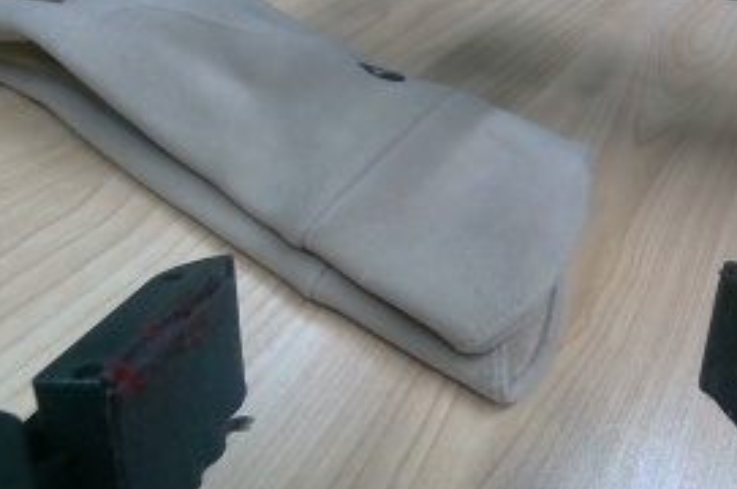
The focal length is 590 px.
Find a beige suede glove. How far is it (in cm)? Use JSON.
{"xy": [401, 196], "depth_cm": 15.7}
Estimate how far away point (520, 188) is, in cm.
16.1
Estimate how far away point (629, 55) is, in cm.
27.7
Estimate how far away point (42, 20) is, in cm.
16.9
